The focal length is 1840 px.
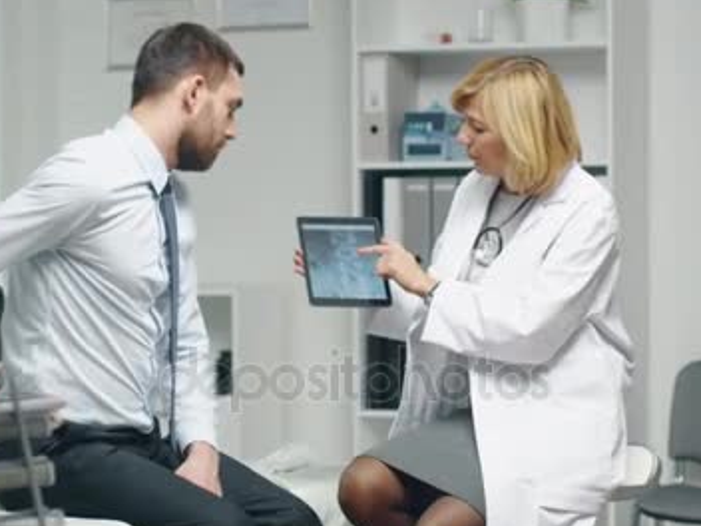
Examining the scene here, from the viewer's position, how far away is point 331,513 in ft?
13.2

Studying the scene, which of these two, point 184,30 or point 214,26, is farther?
point 214,26

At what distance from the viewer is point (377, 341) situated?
5501mm

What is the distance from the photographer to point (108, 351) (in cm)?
343

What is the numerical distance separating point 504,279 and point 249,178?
2.43m

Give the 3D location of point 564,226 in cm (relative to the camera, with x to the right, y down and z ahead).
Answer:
(42, -7, 361)

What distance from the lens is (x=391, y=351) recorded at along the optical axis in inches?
217

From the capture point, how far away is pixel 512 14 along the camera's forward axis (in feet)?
18.4

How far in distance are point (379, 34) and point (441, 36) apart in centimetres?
20

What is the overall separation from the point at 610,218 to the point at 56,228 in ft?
3.60

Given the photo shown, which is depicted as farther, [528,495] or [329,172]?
[329,172]

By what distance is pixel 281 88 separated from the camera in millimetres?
5912

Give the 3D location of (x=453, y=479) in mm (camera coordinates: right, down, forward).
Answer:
(200, 422, 3585)

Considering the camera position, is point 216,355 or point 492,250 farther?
point 216,355

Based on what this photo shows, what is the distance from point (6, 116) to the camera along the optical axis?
19.5 feet

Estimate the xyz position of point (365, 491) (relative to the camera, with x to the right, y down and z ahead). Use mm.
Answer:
(29, 448, 3615)

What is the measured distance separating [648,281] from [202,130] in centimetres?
228

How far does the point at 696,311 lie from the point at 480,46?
3.38 feet

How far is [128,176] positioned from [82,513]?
2.08ft

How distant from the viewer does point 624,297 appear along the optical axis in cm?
538

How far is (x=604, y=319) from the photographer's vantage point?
3.64 metres
